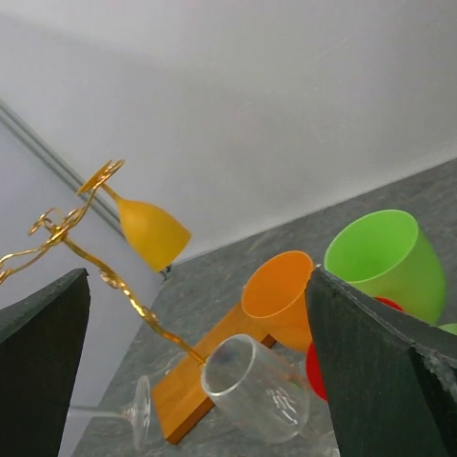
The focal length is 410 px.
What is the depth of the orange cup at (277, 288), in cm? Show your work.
Real size ≈ 8.8 cm
Endpoints: (276, 338), (278, 254)
Size in the image = √((278 − 276)² + (338 − 254)²) = 84 px
Distance from the camera = focal length × real size / size in the image = 410 × 8.8 / 84 = 43.0 cm
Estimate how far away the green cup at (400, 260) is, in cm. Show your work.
Real size ≈ 9.5 cm
Endpoints: (341, 230), (444, 282)
Size in the image = √((444 − 341)² + (282 − 230)²) = 115 px
Distance from the camera = focal length × real size / size in the image = 410 × 9.5 / 115 = 33.9 cm
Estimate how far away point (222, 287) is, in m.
0.810
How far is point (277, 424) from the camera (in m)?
0.334
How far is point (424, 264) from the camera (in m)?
0.318
